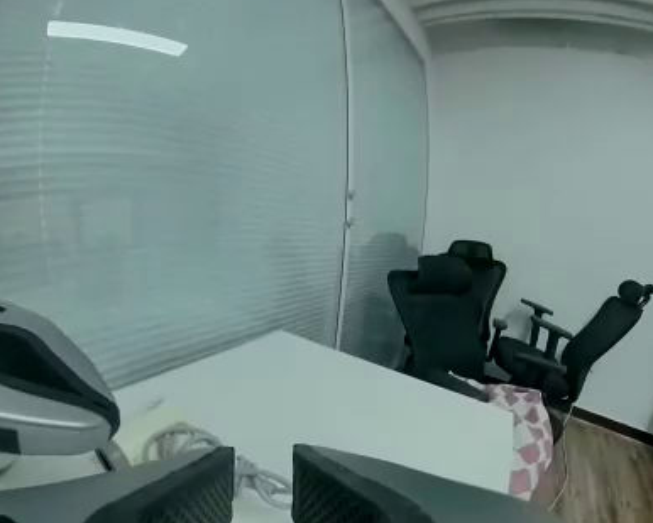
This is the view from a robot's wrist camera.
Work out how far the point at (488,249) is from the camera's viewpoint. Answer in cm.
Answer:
181.5 cm
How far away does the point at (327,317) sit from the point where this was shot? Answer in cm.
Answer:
99.2 cm
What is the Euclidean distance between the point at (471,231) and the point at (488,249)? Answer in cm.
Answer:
19.0 cm
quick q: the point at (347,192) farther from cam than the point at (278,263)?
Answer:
yes
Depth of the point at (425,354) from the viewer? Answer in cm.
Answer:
107.3 cm
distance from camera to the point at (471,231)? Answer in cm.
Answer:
192.1 cm
